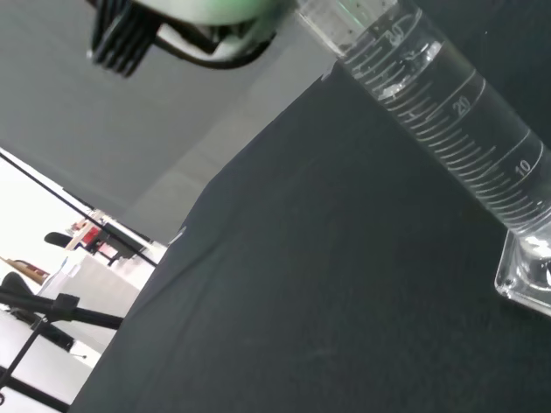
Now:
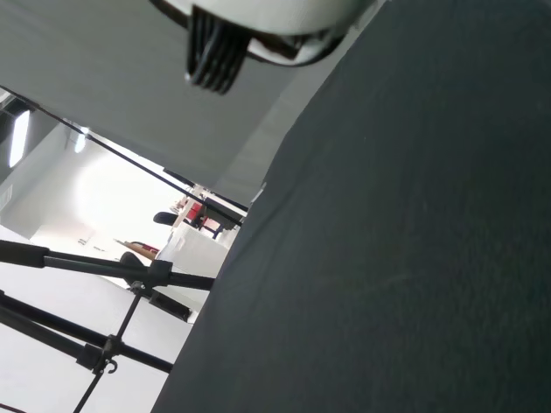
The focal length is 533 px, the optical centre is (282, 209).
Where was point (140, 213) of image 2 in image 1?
[30, 230]
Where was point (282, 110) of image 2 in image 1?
[202, 151]
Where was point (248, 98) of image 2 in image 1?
[170, 134]
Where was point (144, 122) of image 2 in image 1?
[56, 142]
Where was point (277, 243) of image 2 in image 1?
[198, 296]
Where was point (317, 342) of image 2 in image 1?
[241, 403]
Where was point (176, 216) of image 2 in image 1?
[70, 238]
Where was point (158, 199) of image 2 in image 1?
[53, 218]
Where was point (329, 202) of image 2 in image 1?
[256, 266]
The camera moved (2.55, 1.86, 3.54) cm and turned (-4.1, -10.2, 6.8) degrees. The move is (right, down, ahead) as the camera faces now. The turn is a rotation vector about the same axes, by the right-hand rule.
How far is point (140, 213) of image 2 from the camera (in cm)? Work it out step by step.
Same point in image 1: (30, 230)
Lens distortion: small
With the camera's turn undone = (30, 230) rotated by (4.1, 10.2, -6.8) degrees = (140, 214)
Shift in y = 214 - 213 = 1 px, too small to triangulate
Depth: about 752.2 cm
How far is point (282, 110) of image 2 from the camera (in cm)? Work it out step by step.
Same point in image 1: (202, 151)
Lens distortion: small
With the camera's turn undone = (202, 151) rotated by (4.1, 10.2, -6.8) degrees = (288, 117)
Shift in y = 117 - 110 = 7 px, too small to triangulate
Depth: about 197.7 cm
